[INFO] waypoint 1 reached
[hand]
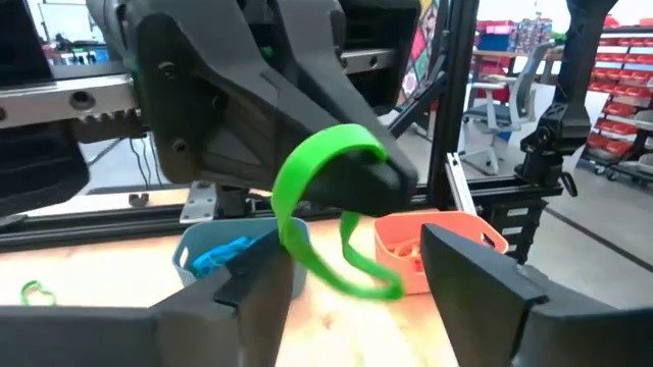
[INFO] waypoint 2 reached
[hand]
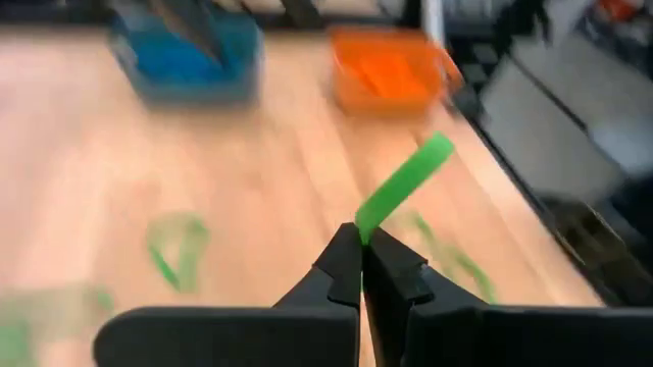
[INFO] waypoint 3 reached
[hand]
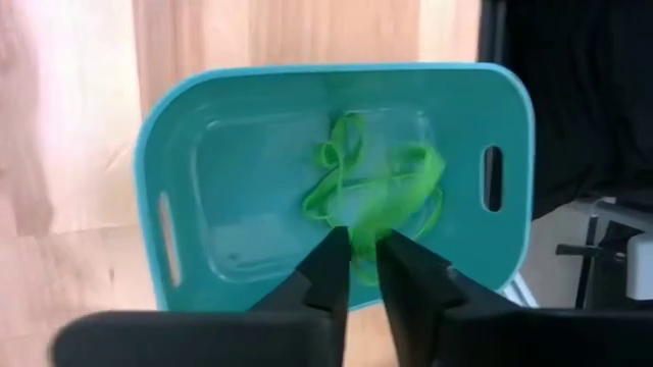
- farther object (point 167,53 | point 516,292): Point 516,292.
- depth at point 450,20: 19.1 centimetres.
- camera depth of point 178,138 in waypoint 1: 10.3 centimetres.
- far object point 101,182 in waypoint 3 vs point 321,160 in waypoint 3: Point 321,160 in waypoint 3.
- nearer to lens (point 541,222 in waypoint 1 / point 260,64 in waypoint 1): Point 260,64 in waypoint 1.
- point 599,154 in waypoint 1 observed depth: 282.9 centimetres.
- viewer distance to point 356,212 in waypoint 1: 8.7 centimetres.
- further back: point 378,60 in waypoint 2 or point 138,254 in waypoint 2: Point 378,60 in waypoint 2.
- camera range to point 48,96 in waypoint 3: 12.8 centimetres.
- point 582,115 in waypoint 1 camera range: 60.9 centimetres.
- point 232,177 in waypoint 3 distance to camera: 15.7 centimetres.
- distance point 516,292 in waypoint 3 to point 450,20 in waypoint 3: 15.8 centimetres.
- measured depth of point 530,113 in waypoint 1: 260.0 centimetres.
